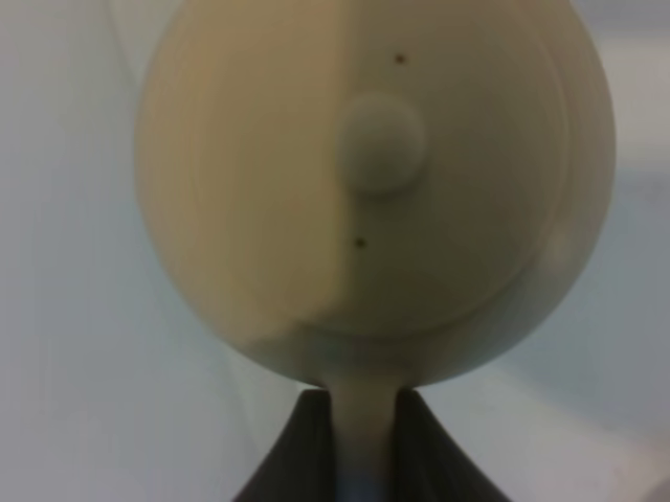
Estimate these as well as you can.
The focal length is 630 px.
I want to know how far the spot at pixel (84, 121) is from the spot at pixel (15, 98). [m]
0.027 meters
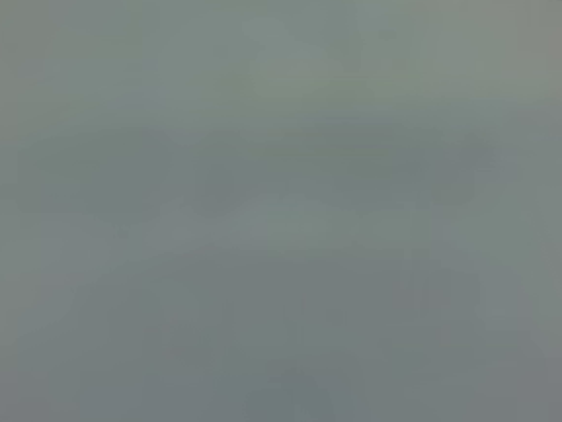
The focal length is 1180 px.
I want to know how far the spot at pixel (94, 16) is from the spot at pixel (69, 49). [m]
0.017 meters
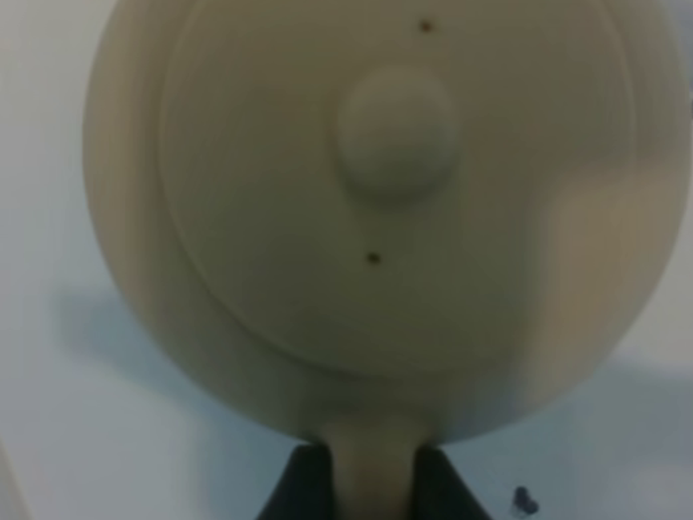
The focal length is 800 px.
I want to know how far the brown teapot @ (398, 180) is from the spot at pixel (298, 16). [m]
0.023 meters
